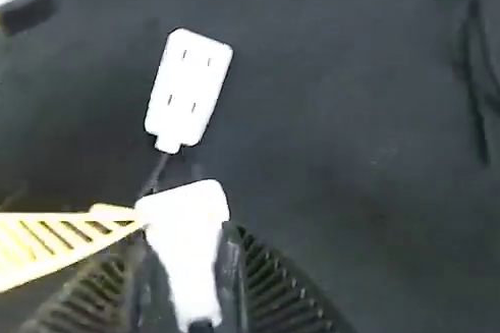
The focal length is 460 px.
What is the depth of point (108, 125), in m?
0.25
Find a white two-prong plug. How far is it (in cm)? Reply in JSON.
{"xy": [185, 220], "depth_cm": 12.7}
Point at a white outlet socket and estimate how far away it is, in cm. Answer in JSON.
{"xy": [190, 88], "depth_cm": 22.8}
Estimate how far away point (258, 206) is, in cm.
26.2
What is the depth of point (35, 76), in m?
0.24
